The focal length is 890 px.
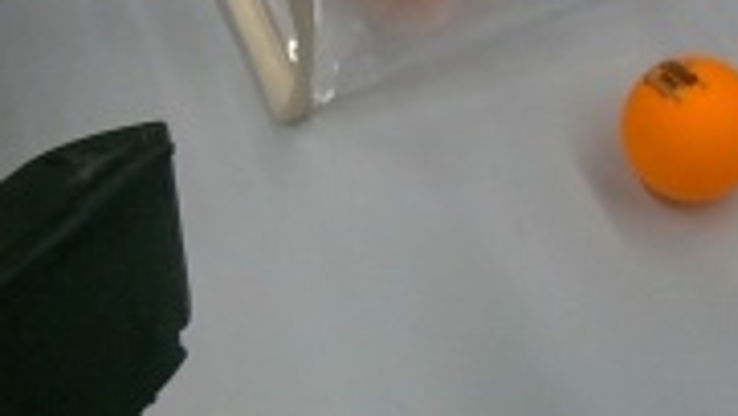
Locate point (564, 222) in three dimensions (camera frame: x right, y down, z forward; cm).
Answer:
(5.5, 0.4, 24.6)

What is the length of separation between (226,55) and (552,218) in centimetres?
11.3

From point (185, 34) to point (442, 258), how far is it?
111mm

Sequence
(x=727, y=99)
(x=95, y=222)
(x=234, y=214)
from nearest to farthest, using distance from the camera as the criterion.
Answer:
(x=95, y=222)
(x=727, y=99)
(x=234, y=214)

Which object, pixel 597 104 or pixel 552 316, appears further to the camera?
pixel 597 104

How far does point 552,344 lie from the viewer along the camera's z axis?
0.233 metres

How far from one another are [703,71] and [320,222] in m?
0.113

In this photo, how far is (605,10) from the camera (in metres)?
0.275

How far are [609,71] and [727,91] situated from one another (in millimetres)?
54

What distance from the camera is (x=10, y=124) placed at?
28.1cm

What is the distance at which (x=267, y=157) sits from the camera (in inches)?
10.48

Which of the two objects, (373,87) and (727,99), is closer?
(727,99)

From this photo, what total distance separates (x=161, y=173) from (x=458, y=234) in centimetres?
17.3

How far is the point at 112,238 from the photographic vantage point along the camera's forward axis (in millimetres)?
76

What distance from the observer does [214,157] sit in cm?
26.8

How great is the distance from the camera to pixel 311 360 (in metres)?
0.239

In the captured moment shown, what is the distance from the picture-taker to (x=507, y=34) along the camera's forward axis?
0.275m

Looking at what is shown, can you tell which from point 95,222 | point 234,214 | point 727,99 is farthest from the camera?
point 234,214

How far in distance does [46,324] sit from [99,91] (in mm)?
224

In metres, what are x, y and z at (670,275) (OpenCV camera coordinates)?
(0.082, 0.019, 0.236)

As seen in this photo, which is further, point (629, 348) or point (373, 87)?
point (373, 87)

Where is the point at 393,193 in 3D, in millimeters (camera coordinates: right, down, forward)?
(8, -4, 256)

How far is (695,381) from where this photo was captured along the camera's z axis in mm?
224
